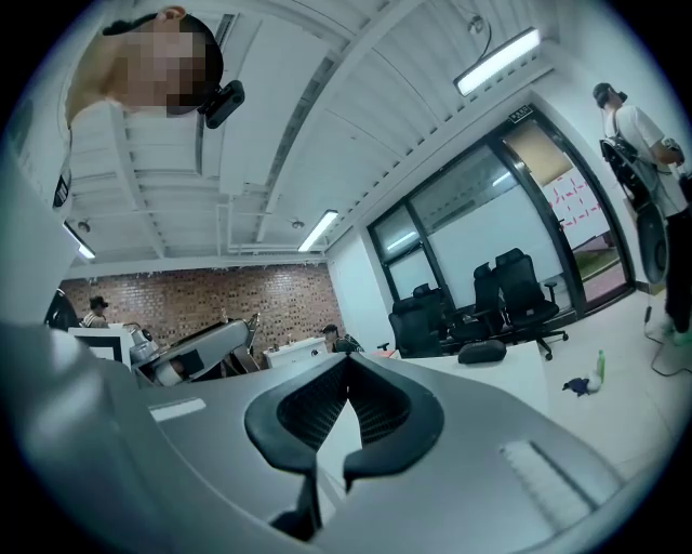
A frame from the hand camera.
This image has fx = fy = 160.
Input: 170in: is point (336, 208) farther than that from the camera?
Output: No.
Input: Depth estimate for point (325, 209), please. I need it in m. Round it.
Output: About 2.85m from the camera.
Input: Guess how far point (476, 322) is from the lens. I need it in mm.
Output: It's 1623mm away.
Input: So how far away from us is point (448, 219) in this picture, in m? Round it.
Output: It's about 2.13m away.
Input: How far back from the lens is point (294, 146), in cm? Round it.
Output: Approximately 135cm.
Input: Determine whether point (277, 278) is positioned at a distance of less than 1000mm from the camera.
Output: No.
